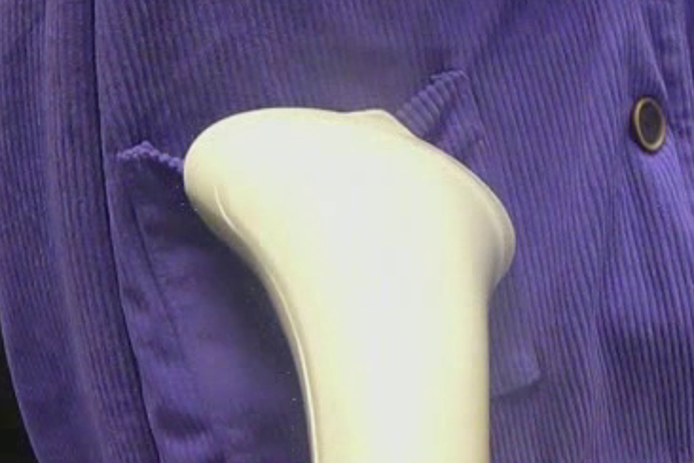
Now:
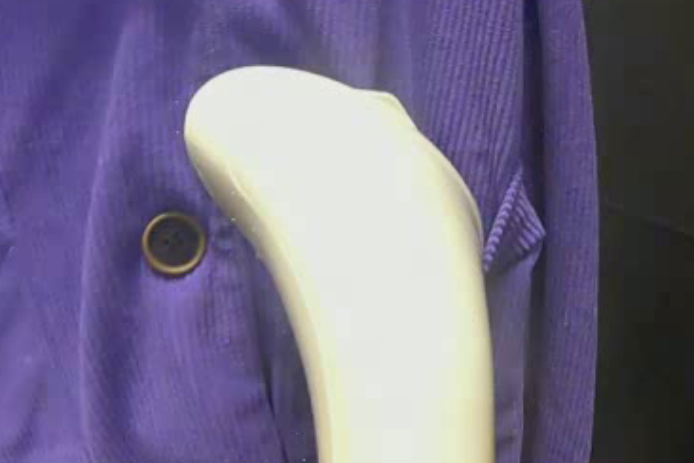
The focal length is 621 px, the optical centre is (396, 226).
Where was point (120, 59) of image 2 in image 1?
out of view
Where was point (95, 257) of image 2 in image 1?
[592, 144]
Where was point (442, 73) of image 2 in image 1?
out of view
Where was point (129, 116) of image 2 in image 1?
[608, 22]
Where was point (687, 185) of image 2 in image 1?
out of view
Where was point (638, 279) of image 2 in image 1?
out of view
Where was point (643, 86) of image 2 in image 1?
out of view
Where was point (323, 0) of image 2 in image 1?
out of view
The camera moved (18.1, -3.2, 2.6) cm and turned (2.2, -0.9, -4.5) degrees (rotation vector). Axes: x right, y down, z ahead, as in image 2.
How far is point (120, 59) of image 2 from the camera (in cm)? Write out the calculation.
Match in image 1: out of view, so can't triangulate
Estimated depth: about 19.1 cm
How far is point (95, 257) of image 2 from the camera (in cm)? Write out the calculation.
Match in image 1: (592, 144)
Lens distortion: too large to triangulate
Estimated depth: about 19.4 cm
